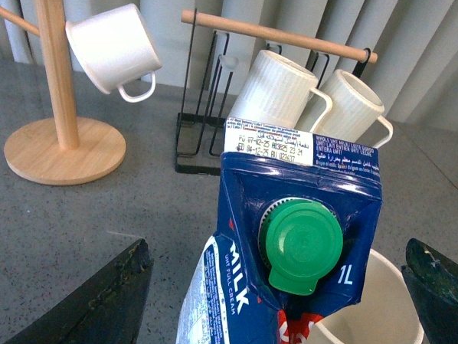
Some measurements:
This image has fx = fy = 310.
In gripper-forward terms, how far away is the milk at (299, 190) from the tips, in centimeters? 1.8 centimetres more.
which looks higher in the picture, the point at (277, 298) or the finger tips In the picture, the finger tips appear higher than the point at (277, 298).
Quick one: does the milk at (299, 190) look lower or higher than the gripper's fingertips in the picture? In the picture, the milk at (299, 190) appears higher than the gripper's fingertips.
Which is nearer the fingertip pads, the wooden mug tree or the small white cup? The small white cup is the nearer one.
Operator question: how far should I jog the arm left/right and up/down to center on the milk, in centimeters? 1.1 centimetres to the right and 1.0 centimetres up, then it's aligned.
